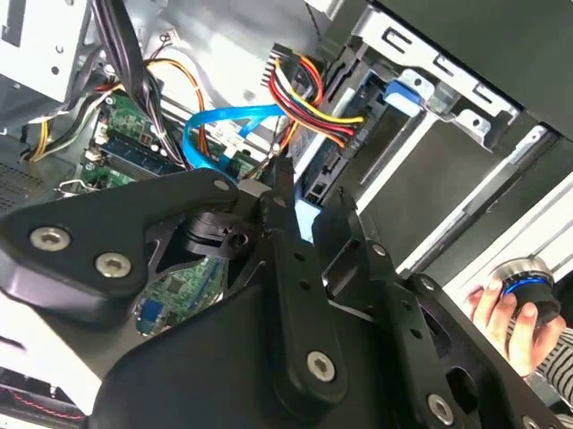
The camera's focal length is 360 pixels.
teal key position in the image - No teal key in this image
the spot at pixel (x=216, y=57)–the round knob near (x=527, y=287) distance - 0.40 metres
